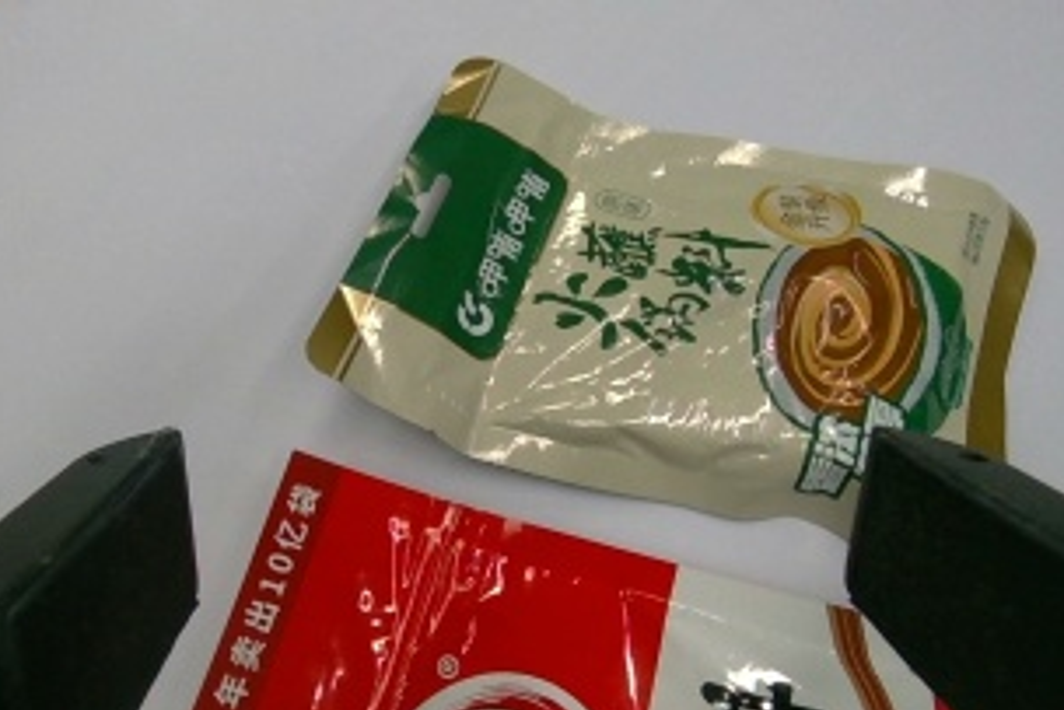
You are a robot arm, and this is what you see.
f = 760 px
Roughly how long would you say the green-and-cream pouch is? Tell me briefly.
It's 0.176 meters long.
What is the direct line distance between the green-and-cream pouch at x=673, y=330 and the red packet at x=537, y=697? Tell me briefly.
They're about 0.103 meters apart.
